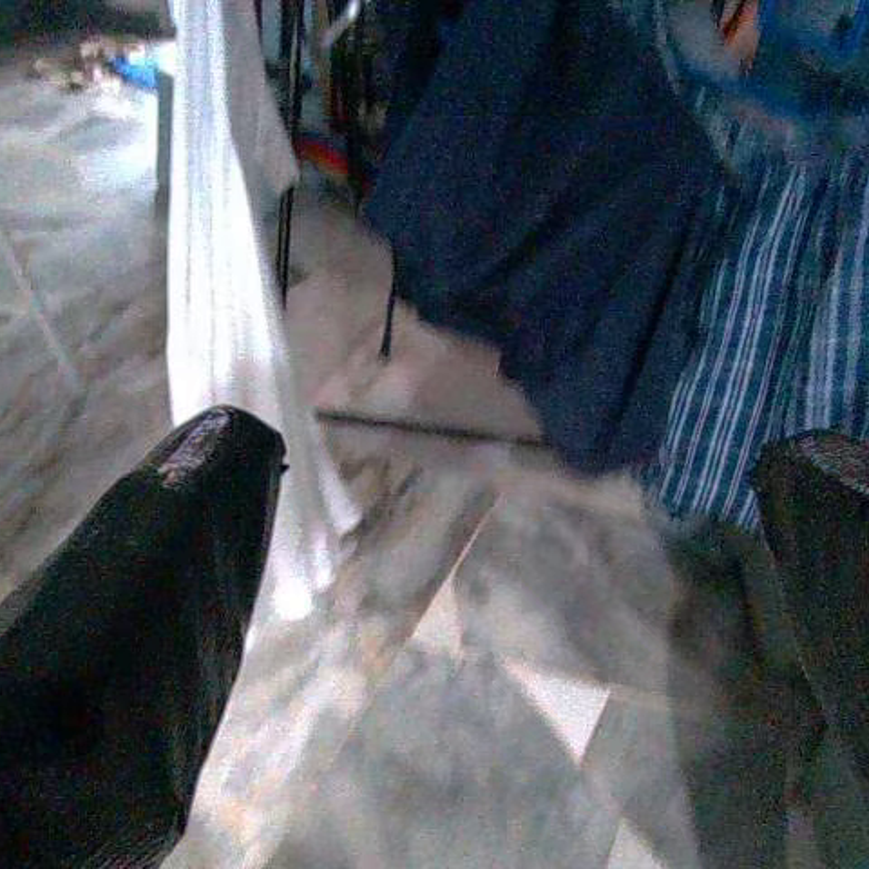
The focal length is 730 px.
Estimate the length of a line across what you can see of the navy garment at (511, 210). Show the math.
Real size ~ 25.5 cm
Opposite edges: (381, 172), (709, 269)
Size in the image = sqrt((709 - 381)**2 + (269 - 172)**2) = 342 px
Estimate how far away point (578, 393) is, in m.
0.543
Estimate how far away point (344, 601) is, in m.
0.972
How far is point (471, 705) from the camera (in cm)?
88.0
